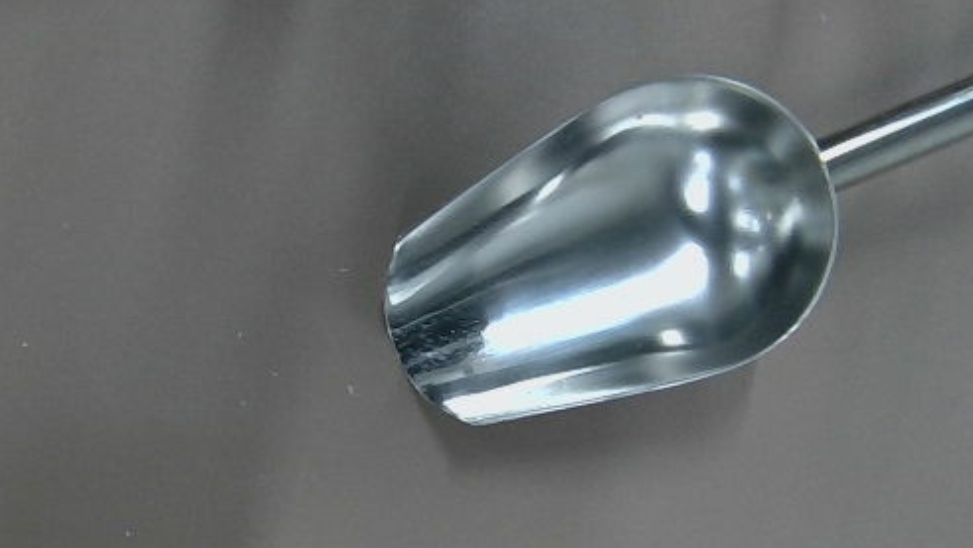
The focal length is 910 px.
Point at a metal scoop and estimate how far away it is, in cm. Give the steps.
Pixel: (619, 254)
Edges: (681, 79), (741, 365)
Span in pixels = √((741 - 681)² + (365 - 79)²) = 292 px
Actual span ≈ 9.4 cm
Depth = focal length · actual span / span in pixels = 910 · 9.4 / 292 = 29.3 cm
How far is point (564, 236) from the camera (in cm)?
30.6
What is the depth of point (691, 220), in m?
0.302
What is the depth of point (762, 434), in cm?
33.0
